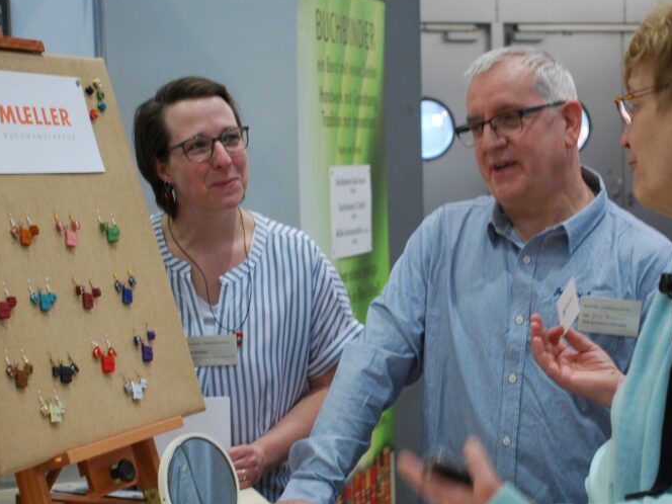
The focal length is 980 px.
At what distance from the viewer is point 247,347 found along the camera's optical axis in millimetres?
2292

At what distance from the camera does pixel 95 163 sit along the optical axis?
1.83m

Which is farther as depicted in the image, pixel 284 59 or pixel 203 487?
pixel 284 59

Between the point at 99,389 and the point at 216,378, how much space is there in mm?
585

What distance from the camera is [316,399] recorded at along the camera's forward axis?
93.8 inches

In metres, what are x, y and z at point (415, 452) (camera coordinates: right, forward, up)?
(0.38, 4.61, -0.95)

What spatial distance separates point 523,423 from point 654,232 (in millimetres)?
533

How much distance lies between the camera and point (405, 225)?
466cm

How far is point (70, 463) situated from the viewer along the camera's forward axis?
5.22 ft

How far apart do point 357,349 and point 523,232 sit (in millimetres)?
442

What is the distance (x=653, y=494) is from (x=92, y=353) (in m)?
0.99

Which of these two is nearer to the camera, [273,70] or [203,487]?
[203,487]

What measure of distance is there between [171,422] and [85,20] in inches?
92.4

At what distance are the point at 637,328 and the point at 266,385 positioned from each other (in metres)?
0.87

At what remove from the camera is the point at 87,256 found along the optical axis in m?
1.76

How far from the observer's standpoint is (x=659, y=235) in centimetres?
214

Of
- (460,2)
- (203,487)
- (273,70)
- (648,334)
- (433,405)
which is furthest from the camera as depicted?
(460,2)

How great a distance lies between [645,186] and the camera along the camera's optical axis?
51.6 inches

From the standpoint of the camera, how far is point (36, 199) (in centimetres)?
170

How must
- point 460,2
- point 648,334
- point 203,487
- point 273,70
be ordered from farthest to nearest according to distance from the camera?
1. point 460,2
2. point 273,70
3. point 203,487
4. point 648,334

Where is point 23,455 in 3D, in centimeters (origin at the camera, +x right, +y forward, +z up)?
(-48, 152, -31)

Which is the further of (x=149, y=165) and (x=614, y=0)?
(x=614, y=0)

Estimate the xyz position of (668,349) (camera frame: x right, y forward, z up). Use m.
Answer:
(0.41, 1.18, -0.12)
